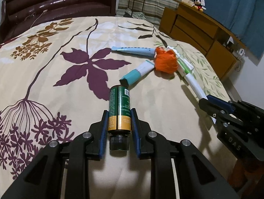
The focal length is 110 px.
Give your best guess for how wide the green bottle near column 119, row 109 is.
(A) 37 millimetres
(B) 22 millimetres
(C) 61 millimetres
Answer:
B
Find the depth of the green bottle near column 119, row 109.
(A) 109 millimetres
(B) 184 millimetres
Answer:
A
